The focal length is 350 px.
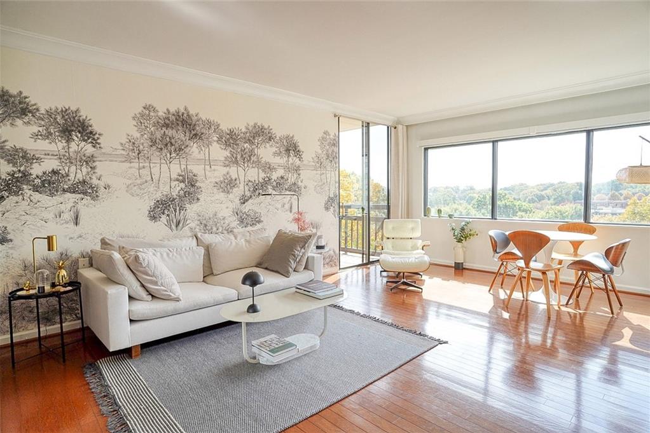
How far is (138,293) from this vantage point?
284cm

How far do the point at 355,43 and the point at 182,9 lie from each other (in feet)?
4.89

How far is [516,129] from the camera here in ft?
17.8

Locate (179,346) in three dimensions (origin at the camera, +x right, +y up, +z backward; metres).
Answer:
(-1.25, -1.11, -3.01)

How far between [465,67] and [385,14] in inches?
63.6

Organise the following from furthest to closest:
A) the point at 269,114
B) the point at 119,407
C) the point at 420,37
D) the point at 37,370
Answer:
the point at 269,114
the point at 420,37
the point at 37,370
the point at 119,407

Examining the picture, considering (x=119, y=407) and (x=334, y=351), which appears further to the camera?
(x=334, y=351)

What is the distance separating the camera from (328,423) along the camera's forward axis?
79.1 inches

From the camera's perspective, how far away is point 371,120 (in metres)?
6.14

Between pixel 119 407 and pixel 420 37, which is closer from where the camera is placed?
pixel 119 407

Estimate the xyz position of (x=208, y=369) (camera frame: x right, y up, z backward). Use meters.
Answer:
(-0.86, -1.14, -2.61)

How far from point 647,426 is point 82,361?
3.80m

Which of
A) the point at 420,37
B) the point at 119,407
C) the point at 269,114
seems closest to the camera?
the point at 119,407

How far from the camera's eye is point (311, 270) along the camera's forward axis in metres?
4.19

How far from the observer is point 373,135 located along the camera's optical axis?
629 centimetres

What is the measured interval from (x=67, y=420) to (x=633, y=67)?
6138mm

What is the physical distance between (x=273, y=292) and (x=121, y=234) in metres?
1.69

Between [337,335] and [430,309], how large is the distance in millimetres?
1288

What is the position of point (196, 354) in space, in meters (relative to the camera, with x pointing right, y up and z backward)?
(-1.04, -1.12, -2.85)

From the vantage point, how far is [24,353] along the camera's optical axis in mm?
2899

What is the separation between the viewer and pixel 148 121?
12.2 feet

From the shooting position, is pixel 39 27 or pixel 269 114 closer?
pixel 39 27

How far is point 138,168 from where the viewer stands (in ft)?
12.0
